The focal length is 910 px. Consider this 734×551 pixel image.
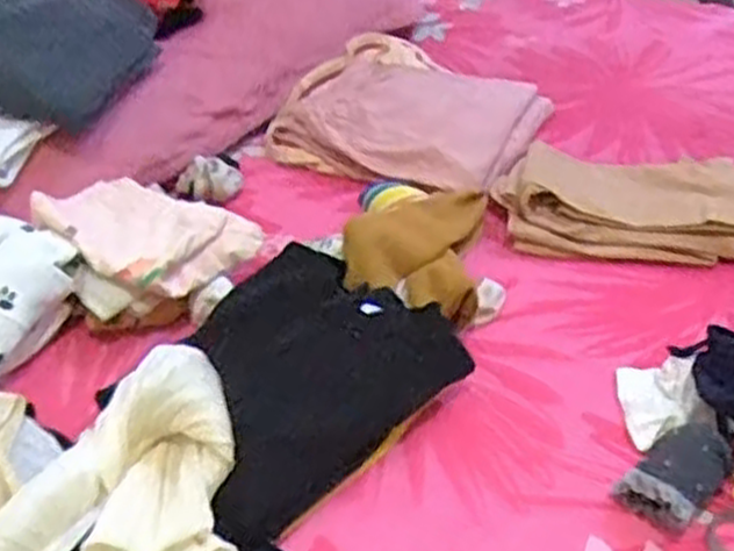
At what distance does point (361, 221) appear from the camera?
0.85m

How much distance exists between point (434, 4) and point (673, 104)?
0.40 metres

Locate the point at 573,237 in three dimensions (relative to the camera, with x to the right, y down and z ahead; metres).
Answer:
(0.209, -0.038, 0.912)

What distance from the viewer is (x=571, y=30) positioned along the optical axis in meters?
1.27

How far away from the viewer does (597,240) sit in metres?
0.91

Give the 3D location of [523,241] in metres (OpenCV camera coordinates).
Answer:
(0.159, -0.035, 0.916)

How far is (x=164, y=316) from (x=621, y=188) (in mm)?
483

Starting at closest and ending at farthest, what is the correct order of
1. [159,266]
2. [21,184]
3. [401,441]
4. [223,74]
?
1. [401,441]
2. [159,266]
3. [21,184]
4. [223,74]

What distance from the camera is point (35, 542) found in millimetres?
604

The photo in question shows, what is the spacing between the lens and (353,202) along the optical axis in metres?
0.99

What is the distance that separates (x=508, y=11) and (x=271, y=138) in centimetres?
46.0

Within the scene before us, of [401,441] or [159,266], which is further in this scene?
[159,266]

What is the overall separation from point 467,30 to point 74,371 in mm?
752

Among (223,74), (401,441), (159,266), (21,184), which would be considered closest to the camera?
(401,441)

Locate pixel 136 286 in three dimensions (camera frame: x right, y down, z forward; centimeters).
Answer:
(-19.9, 1.0, 79.7)

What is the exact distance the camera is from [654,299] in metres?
0.86

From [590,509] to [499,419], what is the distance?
0.11m

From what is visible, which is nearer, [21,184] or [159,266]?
[159,266]

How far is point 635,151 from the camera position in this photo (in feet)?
3.52

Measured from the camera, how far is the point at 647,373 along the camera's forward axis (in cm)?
75.9

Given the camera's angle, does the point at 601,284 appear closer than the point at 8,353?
No

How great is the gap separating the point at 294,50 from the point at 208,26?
11.1cm

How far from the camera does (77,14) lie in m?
0.92
